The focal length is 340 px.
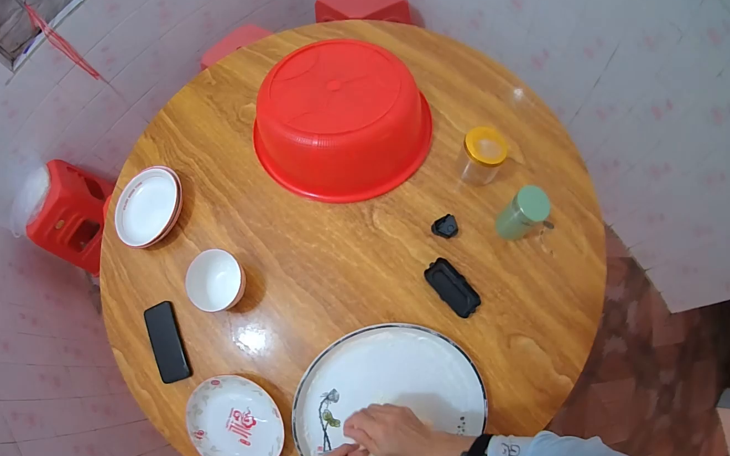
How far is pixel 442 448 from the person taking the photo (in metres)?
0.363

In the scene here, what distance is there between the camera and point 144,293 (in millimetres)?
625

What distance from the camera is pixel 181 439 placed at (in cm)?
54.0

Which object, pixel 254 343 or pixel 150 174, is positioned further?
pixel 150 174

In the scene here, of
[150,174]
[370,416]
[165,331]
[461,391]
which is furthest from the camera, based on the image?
[150,174]

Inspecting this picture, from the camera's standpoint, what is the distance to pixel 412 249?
0.636 m

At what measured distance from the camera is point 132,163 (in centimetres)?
74.9

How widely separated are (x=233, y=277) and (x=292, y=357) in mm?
182

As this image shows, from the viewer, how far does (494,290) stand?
24.11 inches

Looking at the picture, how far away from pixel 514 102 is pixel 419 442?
2.510 feet

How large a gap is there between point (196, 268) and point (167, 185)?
0.777ft

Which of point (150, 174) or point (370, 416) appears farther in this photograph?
point (150, 174)

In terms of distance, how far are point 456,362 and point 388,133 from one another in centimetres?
42.1

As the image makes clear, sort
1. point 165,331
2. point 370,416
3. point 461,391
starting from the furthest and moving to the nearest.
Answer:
point 165,331, point 461,391, point 370,416

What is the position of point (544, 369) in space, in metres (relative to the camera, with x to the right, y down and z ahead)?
(0.362, 0.263, 0.563)

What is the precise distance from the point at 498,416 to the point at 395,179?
501mm

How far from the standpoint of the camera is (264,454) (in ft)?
1.670

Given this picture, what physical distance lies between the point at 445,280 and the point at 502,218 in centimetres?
16.0

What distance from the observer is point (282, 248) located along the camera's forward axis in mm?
644

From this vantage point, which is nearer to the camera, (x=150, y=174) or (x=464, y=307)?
(x=464, y=307)

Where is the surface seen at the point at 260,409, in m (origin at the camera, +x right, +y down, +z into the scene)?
(-0.190, 0.337, 0.549)

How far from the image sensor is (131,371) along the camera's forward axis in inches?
22.80

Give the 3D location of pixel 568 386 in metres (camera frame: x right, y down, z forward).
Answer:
(0.426, 0.303, 0.549)
